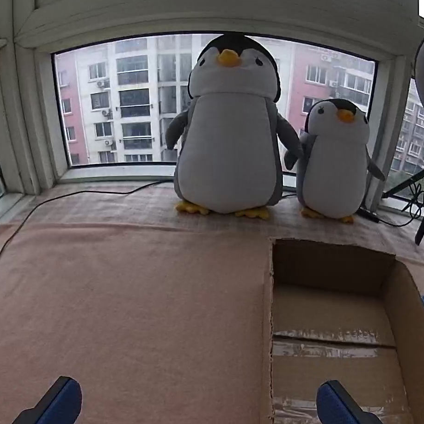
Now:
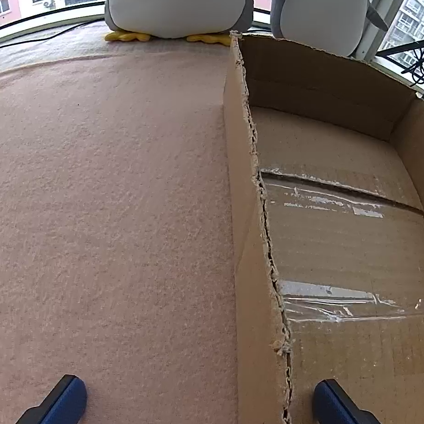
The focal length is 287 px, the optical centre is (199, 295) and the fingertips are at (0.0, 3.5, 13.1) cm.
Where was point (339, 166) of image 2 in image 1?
[334, 325]
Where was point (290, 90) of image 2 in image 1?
[304, 272]
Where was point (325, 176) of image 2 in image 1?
[323, 334]
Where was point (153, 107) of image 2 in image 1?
[215, 286]
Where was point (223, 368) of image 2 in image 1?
out of view
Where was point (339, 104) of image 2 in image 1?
[338, 276]
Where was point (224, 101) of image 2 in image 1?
[263, 281]
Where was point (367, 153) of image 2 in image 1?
[357, 311]
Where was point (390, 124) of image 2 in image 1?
[377, 283]
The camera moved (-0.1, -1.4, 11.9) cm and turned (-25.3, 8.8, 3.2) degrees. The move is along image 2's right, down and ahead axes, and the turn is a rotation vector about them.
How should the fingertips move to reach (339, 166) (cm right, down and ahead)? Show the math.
In image 1: (334, 325)
Lens distortion: too large to triangulate
Estimated depth ≈ 16.4 cm
Right of the camera ≈ 9.5 cm
Down from the camera ≈ -8.8 cm
From the fingertips = (right, down, depth) - fingertips = (9.5, -8.8, 16.4) - (0.0, 3.5, 13.1) = (9.5, -12.3, 3.3) cm
Would the fingertips close on that exact spot? no
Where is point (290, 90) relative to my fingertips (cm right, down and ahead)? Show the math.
In image 1: (304, 272)
Lens distortion: too large to triangulate
Estimated depth ≈ 16.3 cm
Right of the camera ≈ 6.7 cm
Down from the camera ≈ -15.1 cm
From the fingertips = (right, down, depth) - fingertips = (6.7, -15.1, 16.3) - (0.0, 3.5, 13.1) = (6.7, -18.6, 3.2) cm
Would the fingertips close on that exact spot? no
